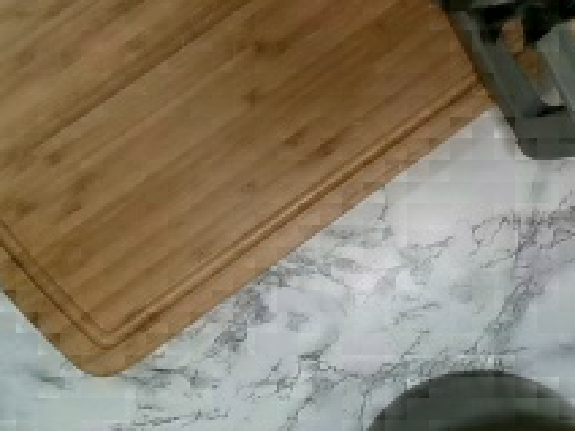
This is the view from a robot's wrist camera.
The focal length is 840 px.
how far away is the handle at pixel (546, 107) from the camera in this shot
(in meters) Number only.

0.466

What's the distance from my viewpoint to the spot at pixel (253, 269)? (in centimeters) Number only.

49.4

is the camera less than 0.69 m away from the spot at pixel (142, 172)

Yes

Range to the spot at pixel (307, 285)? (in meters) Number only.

0.509

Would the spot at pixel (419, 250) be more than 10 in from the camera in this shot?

Yes

